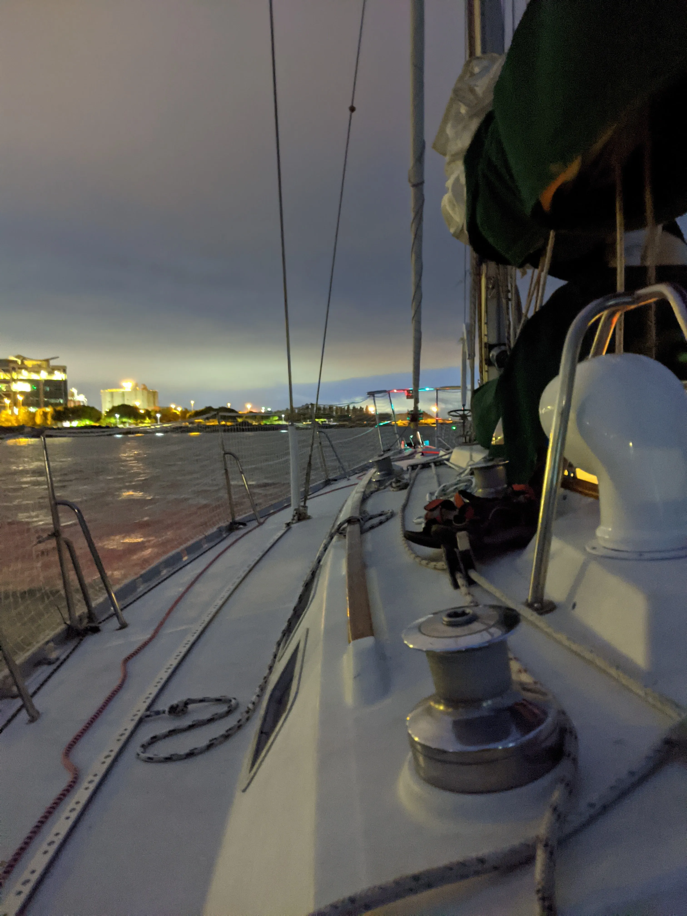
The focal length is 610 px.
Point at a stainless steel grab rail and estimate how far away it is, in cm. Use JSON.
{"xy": [73, 556], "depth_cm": 193.1}
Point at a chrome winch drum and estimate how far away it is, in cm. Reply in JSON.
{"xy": [478, 705], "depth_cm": 65.2}
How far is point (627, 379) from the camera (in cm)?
86.9
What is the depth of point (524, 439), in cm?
144.0
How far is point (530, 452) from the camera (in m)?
1.438
